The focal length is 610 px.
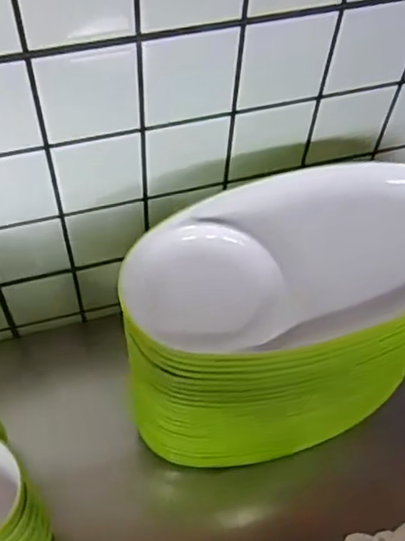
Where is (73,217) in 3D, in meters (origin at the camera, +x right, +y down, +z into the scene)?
(-0.158, -0.060, 0.764)

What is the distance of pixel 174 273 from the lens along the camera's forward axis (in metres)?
0.573

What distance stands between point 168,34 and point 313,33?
0.165 meters

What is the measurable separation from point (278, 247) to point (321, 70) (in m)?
0.216

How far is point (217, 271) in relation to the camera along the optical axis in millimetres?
573

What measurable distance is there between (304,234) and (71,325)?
43.0 centimetres

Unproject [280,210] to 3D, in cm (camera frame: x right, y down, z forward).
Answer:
(7.9, -5.6, 63.8)

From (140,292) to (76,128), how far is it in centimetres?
20.2

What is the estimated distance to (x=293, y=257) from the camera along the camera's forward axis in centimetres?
63.8

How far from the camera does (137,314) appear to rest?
55.8cm

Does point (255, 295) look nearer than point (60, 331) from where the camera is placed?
Yes

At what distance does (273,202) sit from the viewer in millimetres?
640

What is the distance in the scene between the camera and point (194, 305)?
0.565 metres

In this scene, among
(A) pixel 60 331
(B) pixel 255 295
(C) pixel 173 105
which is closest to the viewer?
(B) pixel 255 295

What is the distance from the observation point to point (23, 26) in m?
0.564

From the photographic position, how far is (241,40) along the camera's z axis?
654 mm

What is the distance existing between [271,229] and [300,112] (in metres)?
0.194

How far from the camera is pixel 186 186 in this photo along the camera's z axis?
785 millimetres

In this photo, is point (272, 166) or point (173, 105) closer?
point (173, 105)

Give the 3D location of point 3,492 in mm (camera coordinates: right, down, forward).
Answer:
(-191, 213, 556)

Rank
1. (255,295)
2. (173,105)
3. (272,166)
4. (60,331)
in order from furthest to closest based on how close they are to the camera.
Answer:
1. (60,331)
2. (272,166)
3. (173,105)
4. (255,295)

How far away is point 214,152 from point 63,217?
0.195 metres
